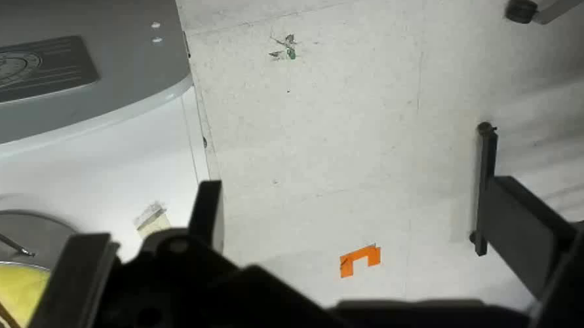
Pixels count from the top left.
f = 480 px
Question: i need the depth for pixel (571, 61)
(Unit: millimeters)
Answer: 1448

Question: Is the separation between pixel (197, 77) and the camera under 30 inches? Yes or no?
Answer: no

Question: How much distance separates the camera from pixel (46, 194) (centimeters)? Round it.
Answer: 32

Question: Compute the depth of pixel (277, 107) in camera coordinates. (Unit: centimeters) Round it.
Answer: 128

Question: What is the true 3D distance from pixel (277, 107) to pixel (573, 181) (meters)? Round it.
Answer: 1.20

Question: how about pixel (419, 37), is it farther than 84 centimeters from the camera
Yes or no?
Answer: yes

